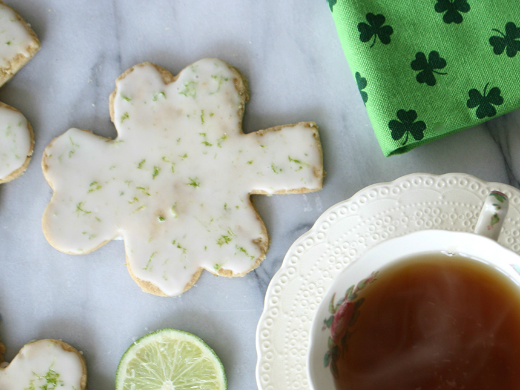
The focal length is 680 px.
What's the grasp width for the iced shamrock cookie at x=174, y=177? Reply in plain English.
I'd estimate 9.1 cm.
